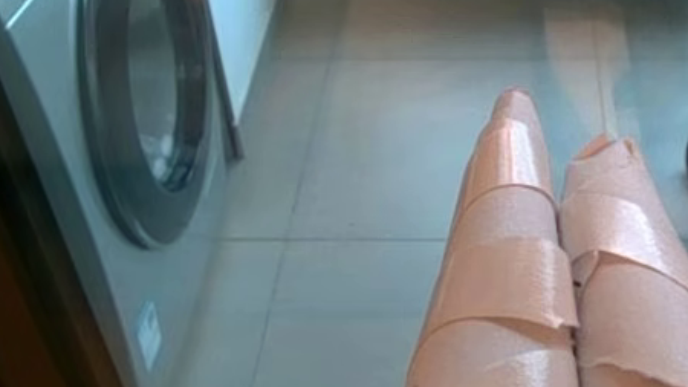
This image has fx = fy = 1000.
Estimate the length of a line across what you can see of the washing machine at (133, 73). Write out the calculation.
True size ≈ 17.3 cm
Endpoints: (19, 118), (213, 43)
Size in pixels = √((213 - 19)² + (118 - 43)²) = 208 px
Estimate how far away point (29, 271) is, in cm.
86.9
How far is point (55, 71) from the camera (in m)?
0.825
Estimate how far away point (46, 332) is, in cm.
91.1
